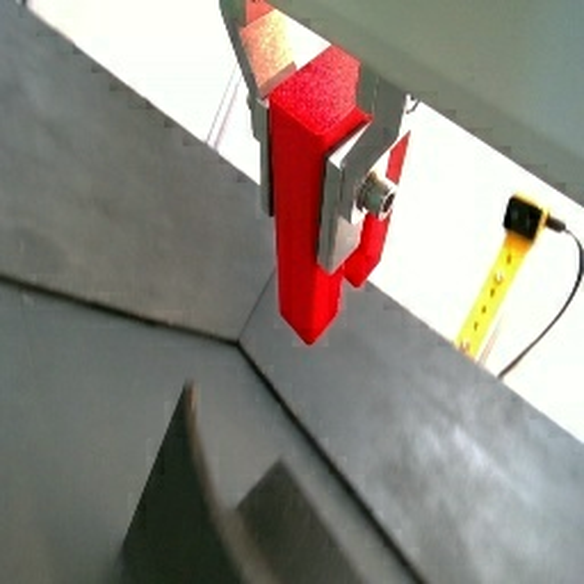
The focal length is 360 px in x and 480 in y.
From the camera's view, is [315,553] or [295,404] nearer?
[315,553]

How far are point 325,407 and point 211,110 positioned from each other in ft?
2.62

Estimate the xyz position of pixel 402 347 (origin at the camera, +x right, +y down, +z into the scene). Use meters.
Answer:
(0.146, 0.050, 0.444)

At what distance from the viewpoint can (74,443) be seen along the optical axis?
0.705 ft

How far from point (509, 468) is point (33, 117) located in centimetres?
51.6

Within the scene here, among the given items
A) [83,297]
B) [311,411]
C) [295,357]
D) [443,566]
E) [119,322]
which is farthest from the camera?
[295,357]

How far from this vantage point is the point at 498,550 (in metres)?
0.30

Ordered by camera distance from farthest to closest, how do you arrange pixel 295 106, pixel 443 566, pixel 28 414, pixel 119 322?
pixel 119 322 > pixel 443 566 > pixel 28 414 > pixel 295 106

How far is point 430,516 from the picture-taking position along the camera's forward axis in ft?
1.06

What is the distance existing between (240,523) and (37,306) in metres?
0.22

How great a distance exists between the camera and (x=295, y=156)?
0.12 m

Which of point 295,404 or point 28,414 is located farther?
point 295,404

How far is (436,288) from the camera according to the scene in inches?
22.05

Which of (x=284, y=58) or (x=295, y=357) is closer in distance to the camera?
(x=284, y=58)

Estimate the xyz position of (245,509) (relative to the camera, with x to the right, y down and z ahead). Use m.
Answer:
(-0.027, 0.109, 0.239)

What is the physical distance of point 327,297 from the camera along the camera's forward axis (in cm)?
17.2

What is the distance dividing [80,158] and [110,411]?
0.695 ft

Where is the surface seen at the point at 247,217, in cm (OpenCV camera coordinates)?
(-5.7, -8.6, 53.6)

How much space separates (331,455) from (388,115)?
318mm

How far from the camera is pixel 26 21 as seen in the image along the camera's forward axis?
1.120 feet

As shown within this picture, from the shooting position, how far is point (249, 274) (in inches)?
20.55

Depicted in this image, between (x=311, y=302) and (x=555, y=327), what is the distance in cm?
45.2

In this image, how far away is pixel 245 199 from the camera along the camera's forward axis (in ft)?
1.77
